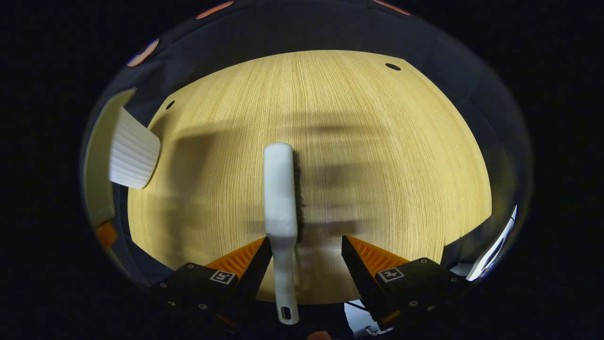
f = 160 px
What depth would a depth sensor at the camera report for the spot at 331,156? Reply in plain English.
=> The depth of the spot at 331,156 is 21.8 cm.
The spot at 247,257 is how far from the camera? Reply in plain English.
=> As far as I can tell, the spot at 247,257 is 10.4 cm from the camera.
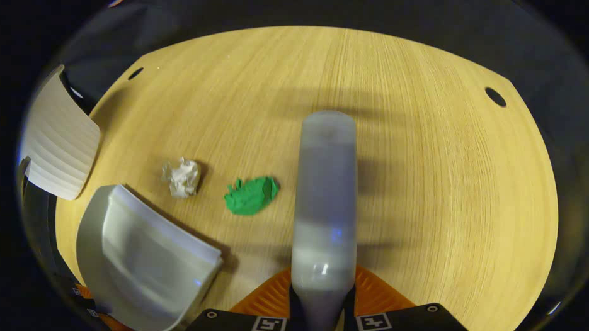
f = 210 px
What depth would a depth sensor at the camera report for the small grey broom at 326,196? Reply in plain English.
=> The depth of the small grey broom at 326,196 is 10.8 cm.
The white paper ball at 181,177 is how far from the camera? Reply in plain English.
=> As far as I can tell, the white paper ball at 181,177 is 18.1 cm from the camera.
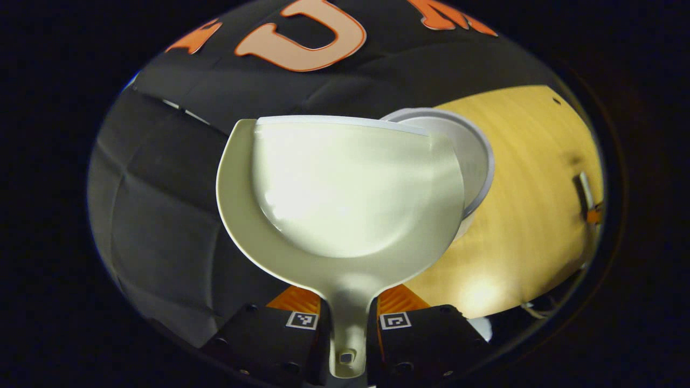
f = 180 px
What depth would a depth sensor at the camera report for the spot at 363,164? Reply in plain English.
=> The depth of the spot at 363,164 is 13.8 cm.
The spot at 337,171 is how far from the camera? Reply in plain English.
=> As far as I can tell, the spot at 337,171 is 13.7 cm from the camera.
